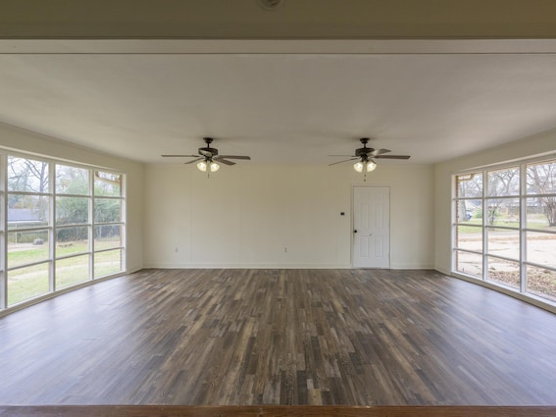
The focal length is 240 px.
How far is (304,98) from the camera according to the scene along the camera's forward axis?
244 cm

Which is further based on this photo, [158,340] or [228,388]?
[158,340]

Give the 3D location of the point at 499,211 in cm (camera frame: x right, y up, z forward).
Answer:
(456, -6, 462)

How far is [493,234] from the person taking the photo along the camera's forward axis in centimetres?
474

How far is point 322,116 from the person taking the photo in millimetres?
2903

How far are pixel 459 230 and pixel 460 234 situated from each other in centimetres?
12

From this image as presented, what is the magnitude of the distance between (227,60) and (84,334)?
3.68 metres

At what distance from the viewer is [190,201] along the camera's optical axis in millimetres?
6548

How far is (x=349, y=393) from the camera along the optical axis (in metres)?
1.99

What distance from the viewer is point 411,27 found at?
1219mm

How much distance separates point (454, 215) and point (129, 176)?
8.14 meters

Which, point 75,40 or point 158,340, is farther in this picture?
point 158,340

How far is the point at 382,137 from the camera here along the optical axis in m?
3.74

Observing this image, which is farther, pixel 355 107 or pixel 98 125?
pixel 98 125

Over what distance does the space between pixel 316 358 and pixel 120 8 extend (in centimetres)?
316

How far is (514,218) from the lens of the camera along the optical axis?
4.32 m

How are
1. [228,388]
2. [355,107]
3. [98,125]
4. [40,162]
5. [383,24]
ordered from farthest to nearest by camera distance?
[40,162]
[98,125]
[355,107]
[228,388]
[383,24]

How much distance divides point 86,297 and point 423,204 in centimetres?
787

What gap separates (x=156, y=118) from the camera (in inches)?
122

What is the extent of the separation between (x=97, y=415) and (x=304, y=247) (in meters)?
5.65

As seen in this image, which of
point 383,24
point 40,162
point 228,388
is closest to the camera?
point 383,24

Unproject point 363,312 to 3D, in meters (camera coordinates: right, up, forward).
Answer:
(1.34, -1.62, 3.62)

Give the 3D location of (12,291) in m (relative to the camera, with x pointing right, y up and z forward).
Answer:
(-4.18, -1.32, 3.96)
